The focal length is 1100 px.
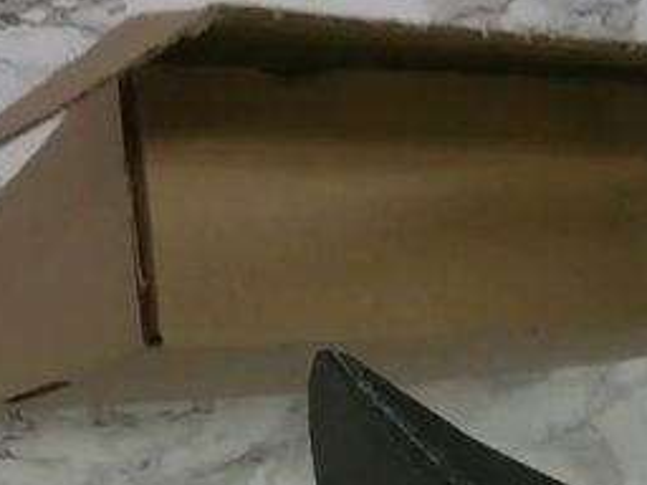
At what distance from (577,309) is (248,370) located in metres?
0.08

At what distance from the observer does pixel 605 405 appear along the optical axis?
1.658 feet

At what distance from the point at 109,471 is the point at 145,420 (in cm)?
2.3

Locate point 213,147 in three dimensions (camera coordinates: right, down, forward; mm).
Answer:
(-23, -20, 228)

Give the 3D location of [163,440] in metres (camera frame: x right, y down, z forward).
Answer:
(-0.060, 0.073, 0.400)

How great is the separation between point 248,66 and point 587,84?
88mm

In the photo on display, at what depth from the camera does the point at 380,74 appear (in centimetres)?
25.2

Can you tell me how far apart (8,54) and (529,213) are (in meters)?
0.22

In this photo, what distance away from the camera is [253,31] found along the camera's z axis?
8.23 inches

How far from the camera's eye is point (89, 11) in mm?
416

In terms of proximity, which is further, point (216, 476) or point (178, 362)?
point (216, 476)

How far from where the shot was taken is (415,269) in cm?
24.7

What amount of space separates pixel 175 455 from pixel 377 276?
187 mm

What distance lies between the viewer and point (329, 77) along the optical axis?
0.25 metres

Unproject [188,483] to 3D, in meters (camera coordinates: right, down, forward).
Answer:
(-0.051, 0.089, 0.403)

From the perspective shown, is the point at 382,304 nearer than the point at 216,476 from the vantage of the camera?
Yes

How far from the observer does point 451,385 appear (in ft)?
1.54

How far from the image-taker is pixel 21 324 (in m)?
0.29

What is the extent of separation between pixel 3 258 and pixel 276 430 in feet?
0.50

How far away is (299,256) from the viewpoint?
23.3 cm
